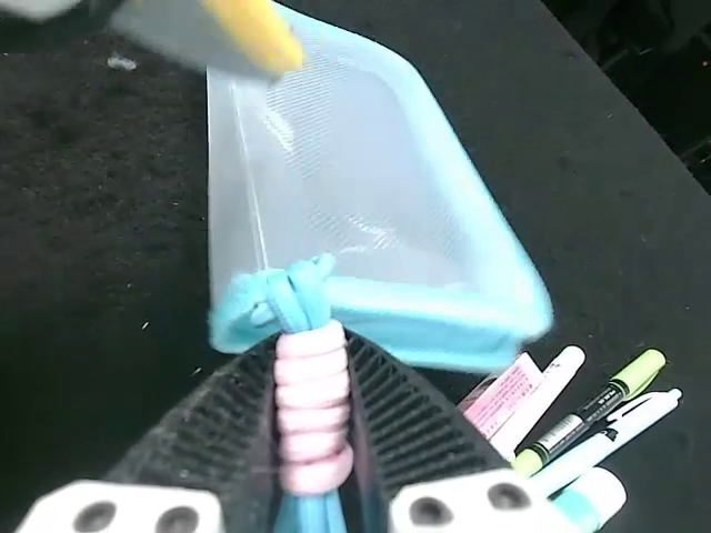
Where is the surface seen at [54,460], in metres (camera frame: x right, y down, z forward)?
(-0.102, 0.069, 0.175)

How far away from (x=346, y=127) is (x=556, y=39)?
8.65 inches

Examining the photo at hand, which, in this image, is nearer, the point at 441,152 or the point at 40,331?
the point at 40,331

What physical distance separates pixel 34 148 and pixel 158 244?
0.212 ft

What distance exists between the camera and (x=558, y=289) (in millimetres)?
293

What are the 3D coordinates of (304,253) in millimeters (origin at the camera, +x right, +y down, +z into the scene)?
(-21, -4, 237)

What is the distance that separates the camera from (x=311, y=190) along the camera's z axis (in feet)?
0.848

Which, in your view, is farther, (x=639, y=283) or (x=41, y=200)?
(x=639, y=283)

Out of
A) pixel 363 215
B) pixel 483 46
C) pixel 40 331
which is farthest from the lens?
pixel 483 46

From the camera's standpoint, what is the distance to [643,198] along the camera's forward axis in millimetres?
357

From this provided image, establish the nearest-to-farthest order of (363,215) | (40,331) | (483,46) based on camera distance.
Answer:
(40,331) < (363,215) < (483,46)

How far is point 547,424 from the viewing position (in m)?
0.255

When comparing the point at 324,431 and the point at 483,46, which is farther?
the point at 483,46

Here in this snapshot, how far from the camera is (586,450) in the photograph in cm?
25.4

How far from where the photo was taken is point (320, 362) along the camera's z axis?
0.111m

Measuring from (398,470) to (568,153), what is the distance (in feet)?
1.041

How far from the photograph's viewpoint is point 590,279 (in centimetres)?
30.7

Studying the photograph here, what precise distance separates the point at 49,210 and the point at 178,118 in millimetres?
74

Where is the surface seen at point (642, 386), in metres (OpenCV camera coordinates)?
(0.165, 0.070, 0.284)

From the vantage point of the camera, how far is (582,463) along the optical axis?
9.84 inches

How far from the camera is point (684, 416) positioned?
291 mm

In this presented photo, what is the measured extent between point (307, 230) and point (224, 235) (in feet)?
0.127

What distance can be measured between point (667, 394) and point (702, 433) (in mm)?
33
